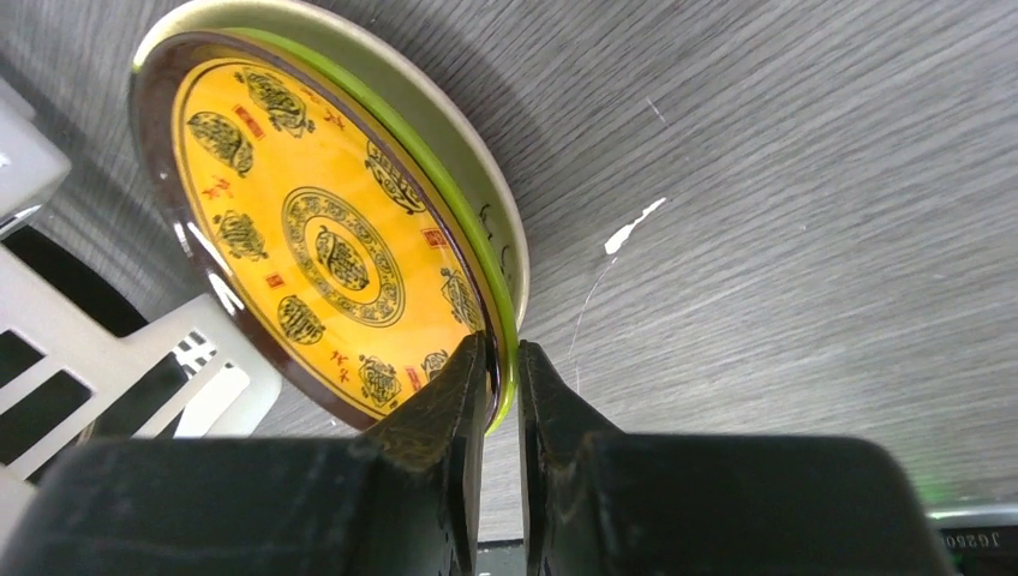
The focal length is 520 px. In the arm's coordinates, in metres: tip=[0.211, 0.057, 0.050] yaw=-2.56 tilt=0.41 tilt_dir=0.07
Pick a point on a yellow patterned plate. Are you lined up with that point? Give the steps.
Yellow patterned plate: at (319, 233)
Going straight down, the gripper lands at: (546, 268)
Gap right in the picture ≈ -0.084 m
Gap up in the picture ≈ 0.001 m
Picture right, in the arm's axes = (cos(yaw), sin(yaw)) = (cos(-2.56), sin(-2.56)) = (-0.836, -0.549)
Picture up, in the arm's axes = (-sin(yaw), cos(yaw)) = (0.549, -0.836)
Move = gap right × picture right + gap up × picture up = -0.084 × (-0.836, -0.549) + 0.001 × (0.549, -0.836) = (0.071, 0.045) m
New position = tip + move = (0.211, 0.057) + (0.071, 0.045) = (0.282, 0.102) m
Length of the move = √(0.071² + 0.045²) = 0.084 m
Lined up (within 0.02 m)? 0.084 ≥ 0.02, so no
